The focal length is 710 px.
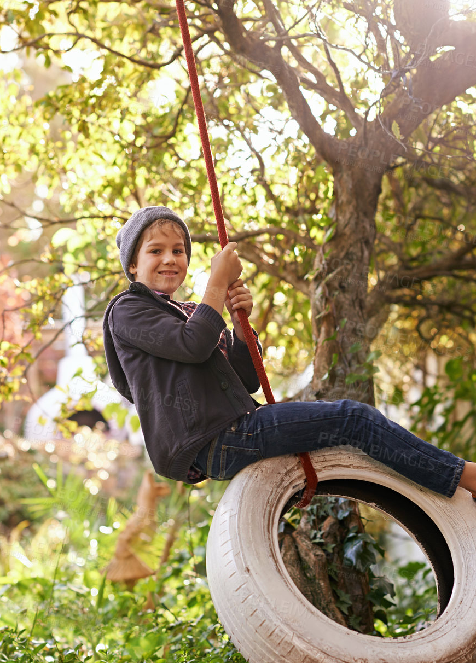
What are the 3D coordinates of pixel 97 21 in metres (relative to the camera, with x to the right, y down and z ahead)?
(-0.95, -2.10, 4.76)

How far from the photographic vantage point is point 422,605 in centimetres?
414

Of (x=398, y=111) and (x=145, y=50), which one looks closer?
(x=398, y=111)

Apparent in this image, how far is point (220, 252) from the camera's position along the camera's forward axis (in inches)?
95.3

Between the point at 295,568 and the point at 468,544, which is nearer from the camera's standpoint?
the point at 468,544

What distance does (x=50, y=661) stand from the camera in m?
3.22

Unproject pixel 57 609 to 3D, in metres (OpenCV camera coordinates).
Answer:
(-1.16, 1.78, 4.62)

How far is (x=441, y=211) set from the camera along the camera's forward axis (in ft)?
17.9

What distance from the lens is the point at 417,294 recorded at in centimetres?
486

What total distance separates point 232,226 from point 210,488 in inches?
131

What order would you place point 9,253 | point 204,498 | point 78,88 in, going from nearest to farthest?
point 78,88, point 204,498, point 9,253

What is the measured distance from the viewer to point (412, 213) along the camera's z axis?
5.31m

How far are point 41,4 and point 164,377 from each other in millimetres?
2305

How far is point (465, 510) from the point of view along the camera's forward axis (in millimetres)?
2417

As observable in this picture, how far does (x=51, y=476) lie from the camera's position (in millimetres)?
9678

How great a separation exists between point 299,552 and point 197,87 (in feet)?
6.74

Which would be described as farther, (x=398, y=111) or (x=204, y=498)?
(x=204, y=498)

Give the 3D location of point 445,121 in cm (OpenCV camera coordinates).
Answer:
(118, -119, 396)

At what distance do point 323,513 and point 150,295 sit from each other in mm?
1532

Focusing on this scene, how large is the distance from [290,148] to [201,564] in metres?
2.49

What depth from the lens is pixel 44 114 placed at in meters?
4.27

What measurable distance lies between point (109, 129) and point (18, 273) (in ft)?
33.2

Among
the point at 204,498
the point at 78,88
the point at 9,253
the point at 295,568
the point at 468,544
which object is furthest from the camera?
the point at 9,253
